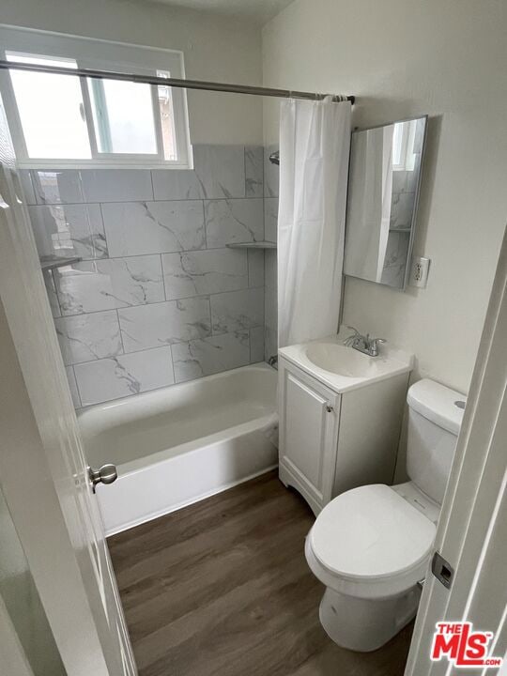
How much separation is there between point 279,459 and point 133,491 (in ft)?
2.65

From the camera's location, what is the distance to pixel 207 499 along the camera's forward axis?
6.68ft

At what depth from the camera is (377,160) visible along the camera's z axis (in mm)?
1655

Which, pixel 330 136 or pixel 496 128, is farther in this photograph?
pixel 330 136

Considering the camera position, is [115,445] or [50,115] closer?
[50,115]

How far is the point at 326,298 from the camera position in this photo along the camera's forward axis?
200 cm

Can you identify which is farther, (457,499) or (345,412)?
(345,412)

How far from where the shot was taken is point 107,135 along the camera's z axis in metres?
2.06

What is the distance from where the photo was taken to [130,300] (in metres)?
2.30

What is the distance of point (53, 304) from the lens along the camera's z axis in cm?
209

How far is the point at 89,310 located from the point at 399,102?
1.94 m

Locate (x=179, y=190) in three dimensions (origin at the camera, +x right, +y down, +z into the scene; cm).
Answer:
(-45, -91, 223)

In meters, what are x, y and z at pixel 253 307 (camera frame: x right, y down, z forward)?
(0.00, -0.23, 2.72)

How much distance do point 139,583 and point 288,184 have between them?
198 cm

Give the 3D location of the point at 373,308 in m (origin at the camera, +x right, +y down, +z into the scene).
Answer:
(0.62, -0.15, 1.87)

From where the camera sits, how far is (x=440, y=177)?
142 centimetres

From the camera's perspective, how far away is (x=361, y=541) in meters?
1.29

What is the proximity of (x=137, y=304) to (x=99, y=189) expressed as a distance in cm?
70

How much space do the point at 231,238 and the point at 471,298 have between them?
1.55 metres

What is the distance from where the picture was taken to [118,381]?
241 centimetres

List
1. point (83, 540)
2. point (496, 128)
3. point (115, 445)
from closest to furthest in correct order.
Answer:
point (83, 540) < point (496, 128) < point (115, 445)

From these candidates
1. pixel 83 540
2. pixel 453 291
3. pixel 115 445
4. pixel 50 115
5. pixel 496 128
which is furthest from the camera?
pixel 115 445

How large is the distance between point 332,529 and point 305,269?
122 centimetres
